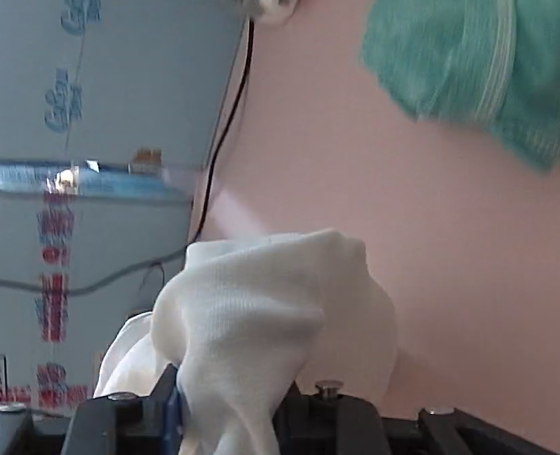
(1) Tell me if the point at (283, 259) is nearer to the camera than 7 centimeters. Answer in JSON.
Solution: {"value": false}
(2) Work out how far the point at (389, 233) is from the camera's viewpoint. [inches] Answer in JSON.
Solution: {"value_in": 11.2}
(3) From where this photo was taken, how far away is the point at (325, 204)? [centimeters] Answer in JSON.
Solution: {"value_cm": 33.9}
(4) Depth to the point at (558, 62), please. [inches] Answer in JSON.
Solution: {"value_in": 6.5}
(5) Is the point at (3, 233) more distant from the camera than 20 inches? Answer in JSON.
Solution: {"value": false}
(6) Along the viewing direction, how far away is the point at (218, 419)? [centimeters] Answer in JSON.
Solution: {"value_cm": 9.9}
